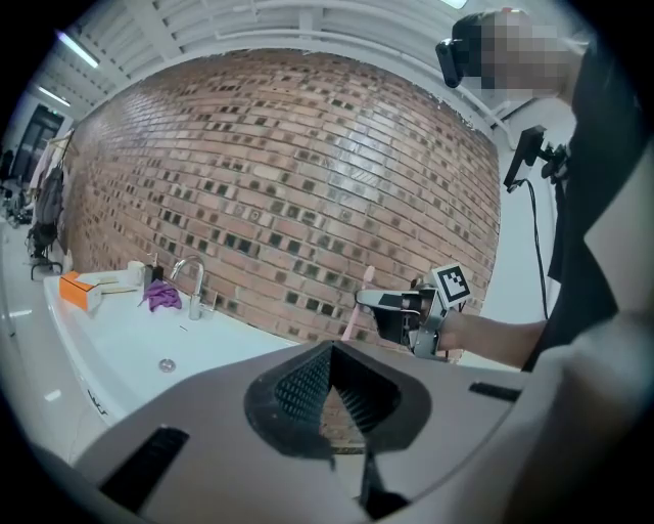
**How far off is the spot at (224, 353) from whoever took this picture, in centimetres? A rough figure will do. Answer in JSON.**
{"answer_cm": 41}

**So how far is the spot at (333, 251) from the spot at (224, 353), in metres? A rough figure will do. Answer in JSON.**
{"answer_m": 0.53}

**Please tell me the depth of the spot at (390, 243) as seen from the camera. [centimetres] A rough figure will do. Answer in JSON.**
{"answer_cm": 60}

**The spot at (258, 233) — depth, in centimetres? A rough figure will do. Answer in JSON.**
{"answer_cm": 55}

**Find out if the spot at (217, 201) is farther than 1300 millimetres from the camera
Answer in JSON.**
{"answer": false}

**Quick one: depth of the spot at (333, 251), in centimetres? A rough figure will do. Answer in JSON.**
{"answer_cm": 58}

